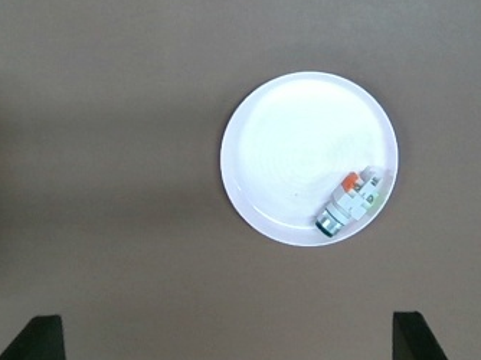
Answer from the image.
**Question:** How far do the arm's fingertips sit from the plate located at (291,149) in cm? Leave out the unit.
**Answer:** 42.9

